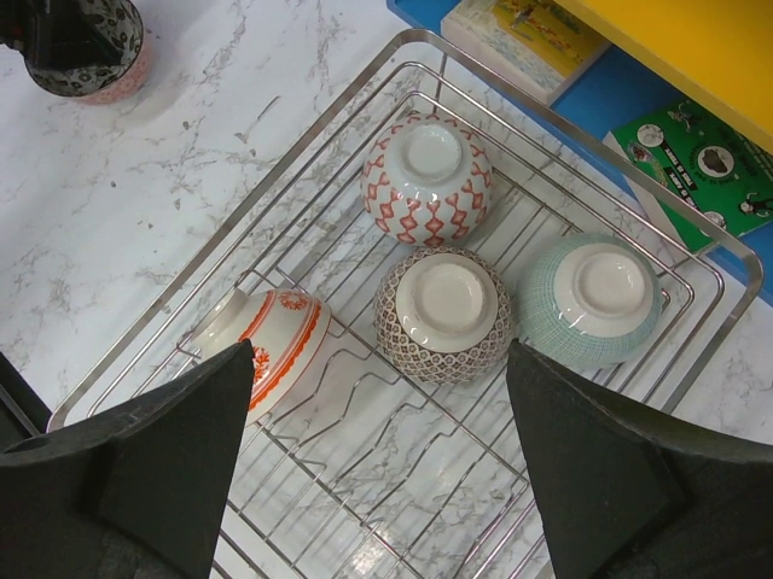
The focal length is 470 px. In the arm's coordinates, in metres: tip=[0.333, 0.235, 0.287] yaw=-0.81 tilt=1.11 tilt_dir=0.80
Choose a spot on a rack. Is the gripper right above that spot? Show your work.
Rack: at (405, 484)
Going straight down, the gripper lands at: (401, 388)
Error right in the picture ≈ 0.002 m
Error up in the picture ≈ -0.079 m
Picture right, in the arm's axes = (cos(yaw), sin(yaw)) = (cos(-0.81), sin(-0.81)) = (0.689, -0.724)
Picture up, in the arm's axes = (-sin(yaw), cos(yaw)) = (0.724, 0.689)
Move = error right × picture right + error up × picture up = 0.002 × (0.689, -0.724) + (-0.079) × (0.724, 0.689) = (-0.056, -0.056) m
Target = tip + move = (0.333, 0.235) + (-0.056, -0.056) = (0.277, 0.179) m
Length of the move = √((-0.056)² + (-0.056)²) = 0.079 m
Lined up (within 0.02 m)? 0.079 ≥ 0.02, so no
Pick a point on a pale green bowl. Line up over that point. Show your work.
Pale green bowl: at (592, 303)
Going straight down, the gripper lands at: (401, 388)
Error right in the picture ≈ 0.138 m
Error up in the picture ≈ 0.055 m
Picture right, in the arm's axes = (cos(yaw), sin(yaw)) = (cos(-0.81), sin(-0.81)) = (0.689, -0.724)
Picture up, in the arm's axes = (-sin(yaw), cos(yaw)) = (0.724, 0.689)
Move = error right × picture right + error up × picture up = 0.138 × (0.689, -0.724) + 0.055 × (0.724, 0.689) = (0.135, -0.062) m
Target = tip + move = (0.333, 0.235) + (0.135, -0.062) = (0.468, 0.173) m
Length of the move = √(0.135² + (-0.062)²) = 0.149 m
Lined up to begin with (within 0.02 m)? 0.149 ≥ 0.02, so no
